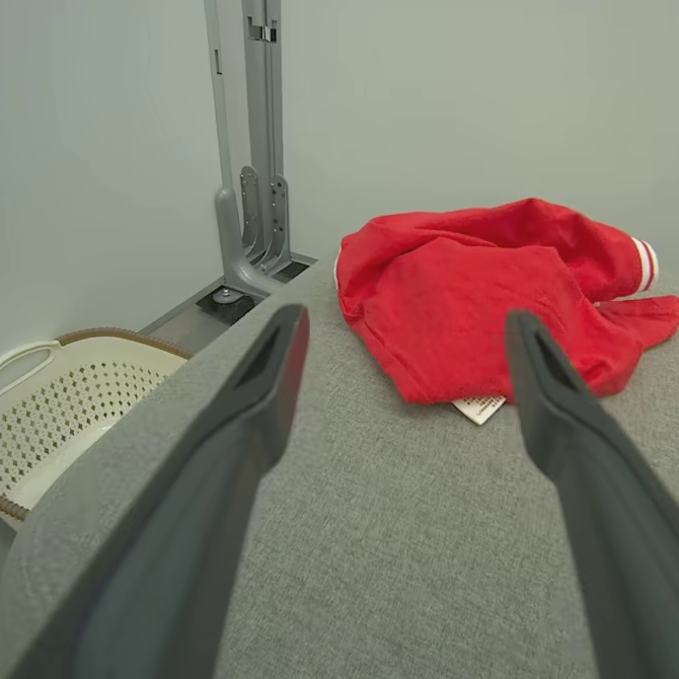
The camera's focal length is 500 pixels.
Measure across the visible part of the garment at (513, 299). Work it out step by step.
Actual size ≈ 19.1 cm
Edges: (341, 309), (634, 293)
Apparent size = √((634 − 341)² + (309 − 293)²) = 293 px
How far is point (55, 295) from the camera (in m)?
0.569
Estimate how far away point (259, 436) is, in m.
0.083
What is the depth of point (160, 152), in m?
0.656
